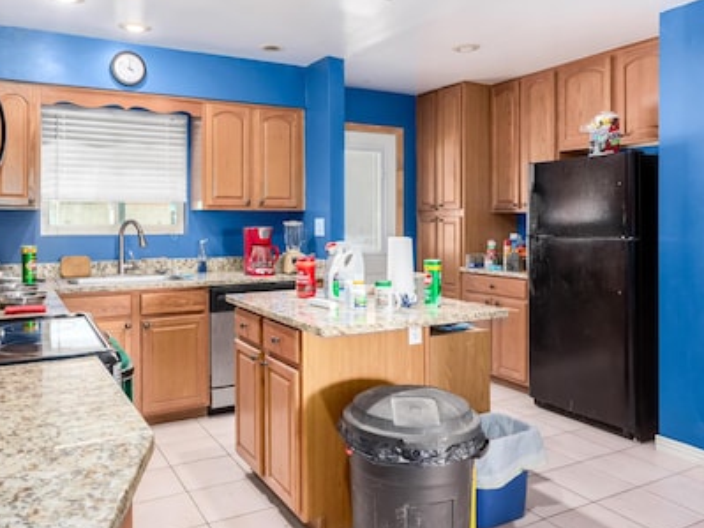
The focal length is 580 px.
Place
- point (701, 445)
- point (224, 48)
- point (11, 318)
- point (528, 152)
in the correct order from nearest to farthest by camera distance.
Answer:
point (11, 318) → point (701, 445) → point (224, 48) → point (528, 152)

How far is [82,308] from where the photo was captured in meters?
3.40

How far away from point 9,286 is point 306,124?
8.04ft

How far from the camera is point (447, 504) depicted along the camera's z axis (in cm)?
196

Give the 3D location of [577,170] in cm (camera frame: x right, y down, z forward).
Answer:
(143, -60, 379)

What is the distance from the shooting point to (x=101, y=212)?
4.13 m

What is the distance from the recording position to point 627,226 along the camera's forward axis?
350 centimetres

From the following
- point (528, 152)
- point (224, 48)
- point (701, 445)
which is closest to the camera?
point (701, 445)

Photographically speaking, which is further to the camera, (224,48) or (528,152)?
(528,152)

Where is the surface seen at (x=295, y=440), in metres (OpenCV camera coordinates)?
(-0.23, 0.71, 2.36)

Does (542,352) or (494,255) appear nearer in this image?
(542,352)

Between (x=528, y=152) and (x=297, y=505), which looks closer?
(x=297, y=505)

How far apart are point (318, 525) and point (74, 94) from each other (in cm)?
307

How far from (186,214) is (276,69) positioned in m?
1.32

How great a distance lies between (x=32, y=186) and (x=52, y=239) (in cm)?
47

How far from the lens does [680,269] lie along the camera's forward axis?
131 inches

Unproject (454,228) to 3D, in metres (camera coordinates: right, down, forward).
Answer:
(0.90, -0.32, 5.23)

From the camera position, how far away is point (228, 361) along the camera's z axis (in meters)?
3.89

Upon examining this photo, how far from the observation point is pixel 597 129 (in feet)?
12.7

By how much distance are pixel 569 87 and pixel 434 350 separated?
9.34 feet

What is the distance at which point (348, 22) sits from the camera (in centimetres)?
349

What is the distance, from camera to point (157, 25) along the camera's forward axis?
3.49m

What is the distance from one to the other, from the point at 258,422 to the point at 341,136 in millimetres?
2381
